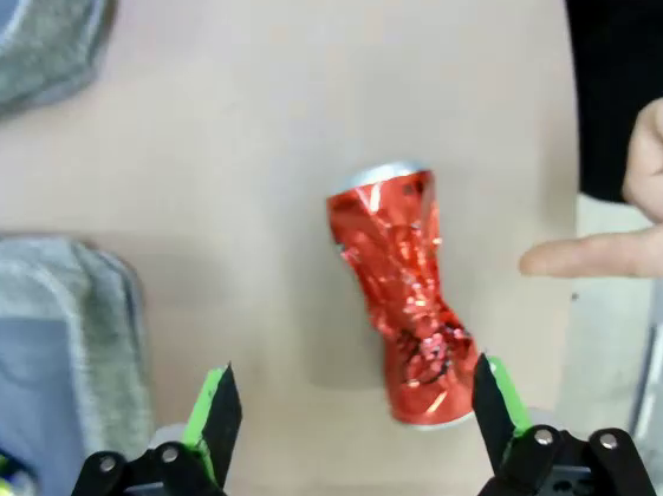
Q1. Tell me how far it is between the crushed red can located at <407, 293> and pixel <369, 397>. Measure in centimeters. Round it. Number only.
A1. 9

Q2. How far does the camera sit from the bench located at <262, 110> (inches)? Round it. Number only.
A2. 8

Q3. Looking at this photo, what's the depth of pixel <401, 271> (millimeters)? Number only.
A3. 176

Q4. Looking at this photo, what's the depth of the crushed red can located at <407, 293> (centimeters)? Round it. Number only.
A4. 18

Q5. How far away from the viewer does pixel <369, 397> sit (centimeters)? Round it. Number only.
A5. 23

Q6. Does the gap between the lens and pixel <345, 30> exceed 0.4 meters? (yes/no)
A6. no

